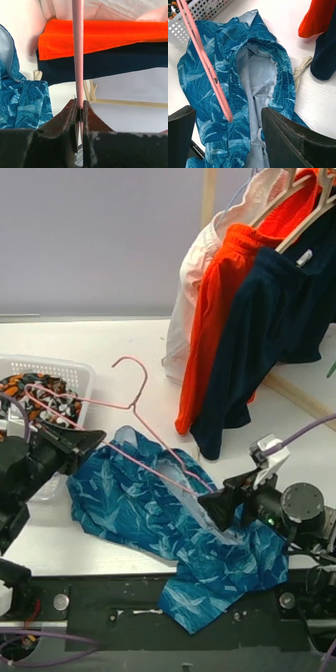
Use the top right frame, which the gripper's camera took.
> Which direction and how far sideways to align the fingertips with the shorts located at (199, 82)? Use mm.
left 68 millimeters
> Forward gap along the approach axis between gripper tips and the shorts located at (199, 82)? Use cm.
16.8 centimeters
